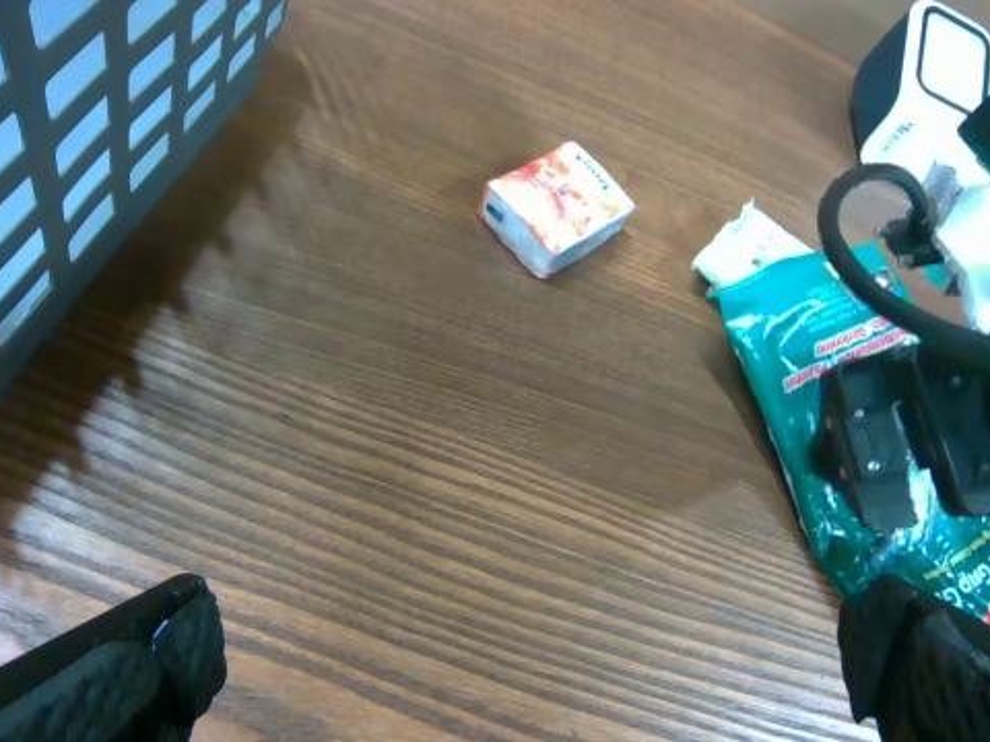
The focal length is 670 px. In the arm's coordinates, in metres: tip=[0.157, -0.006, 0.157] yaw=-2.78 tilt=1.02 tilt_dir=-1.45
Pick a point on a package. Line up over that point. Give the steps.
Package: at (555, 207)
Where the gripper would land: (360, 695)
Gap right in the picture ≈ 0.065 m
Gap up in the picture ≈ 0.232 m
Picture right, in the arm's axes = (cos(yaw), sin(yaw)) = (cos(-2.78), sin(-2.78)) = (-0.935, -0.354)
Picture up, in the arm's axes = (-sin(yaw), cos(yaw)) = (0.354, -0.935)
Move = gap right × picture right + gap up × picture up = 0.065 × (-0.935, -0.354) + 0.232 × (0.354, -0.935) = (0.021, -0.240) m
Target = tip + move = (0.157, -0.006) + (0.021, -0.240) = (0.178, -0.246) m
Distance to move = √(0.021² + (-0.240)²) = 0.241 m
Lined up before the move (within 0.02 m)? 0.241 ≥ 0.02, so no
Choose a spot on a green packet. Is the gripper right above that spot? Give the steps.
Green packet: at (799, 326)
Where the gripper would land: (360, 695)
Gap right in the picture ≈ 0.202 m
Gap up in the picture ≈ 0.182 m
Picture right, in the arm's axes = (cos(yaw), sin(yaw)) = (cos(-2.78), sin(-2.78)) = (-0.935, -0.354)
Picture up, in the arm's axes = (-sin(yaw), cos(yaw)) = (0.354, -0.935)
Move = gap right × picture right + gap up × picture up = 0.202 × (-0.935, -0.354) + 0.182 × (0.354, -0.935) = (-0.124, -0.242) m
Target = tip + move = (0.157, -0.006) + (-0.124, -0.242) = (0.033, -0.248) m
Distance to move = √((-0.124)² + (-0.242)²) = 0.272 m
Lined up (within 0.02 m)? 0.272 ≥ 0.02, so no
